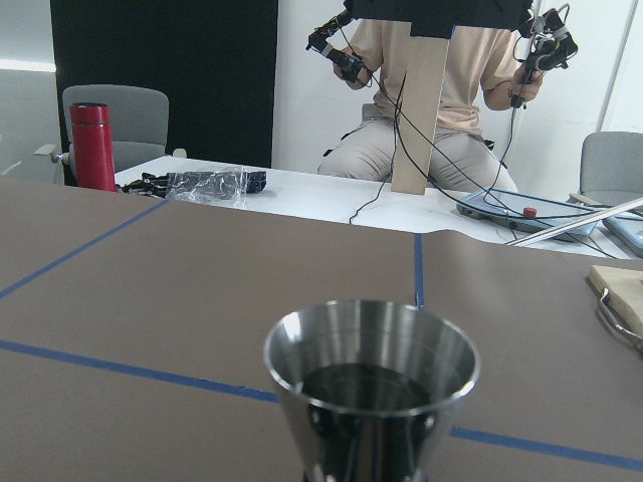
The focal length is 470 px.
Along the camera's viewing axis, the spot at pixel (130, 353) is 0.39 m out.
The camera sees the spot at pixel (194, 257) at a depth of 0.56 m.
Measured from the camera, the spot at pixel (95, 343) sits behind the spot at pixel (298, 433) by 0.16 m.
Checking the spot at pixel (384, 32) against the spot at pixel (414, 23), the farther from the camera turns out to be the spot at pixel (384, 32).
Taking depth into account, the spot at pixel (130, 353) and the spot at pixel (384, 32) are 1.64 m apart.
The spot at pixel (14, 437) appears at a camera distance of 0.30 m.
A string stretched from the spot at pixel (194, 257) to the spot at pixel (298, 433) would measure 0.37 m.
